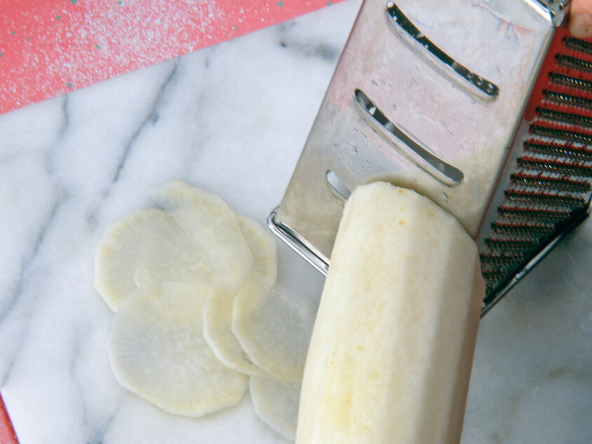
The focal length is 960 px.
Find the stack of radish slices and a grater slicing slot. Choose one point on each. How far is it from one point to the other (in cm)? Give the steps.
Stack of radish slices: at (202, 308), depth ≈ 41.9 cm
Grater slicing slot: at (439, 55), depth ≈ 32.4 cm
Gap in the image plane ≈ 12.9 cm
Depth gap = 41.9 - 32.4 = 9.5 cm
Total distance = sqrt(gap in the image plane^2 + depth gap^2) = sqrt(12.9^2 + 9.5^2) = 16.0 cm
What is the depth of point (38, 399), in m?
0.421
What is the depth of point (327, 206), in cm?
39.7
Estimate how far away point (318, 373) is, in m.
0.340
